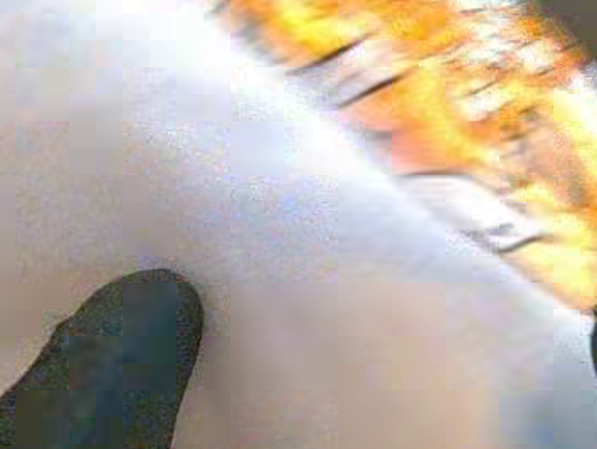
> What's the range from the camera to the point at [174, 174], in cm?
roughly 12.2 cm
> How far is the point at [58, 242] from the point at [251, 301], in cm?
roughly 3.3 cm
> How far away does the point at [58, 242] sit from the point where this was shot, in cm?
roughly 11.3 cm
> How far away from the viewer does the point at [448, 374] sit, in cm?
roughly 10.7 cm
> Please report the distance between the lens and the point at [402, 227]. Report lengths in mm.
roughly 124 mm
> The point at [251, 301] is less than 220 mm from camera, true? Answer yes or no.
yes
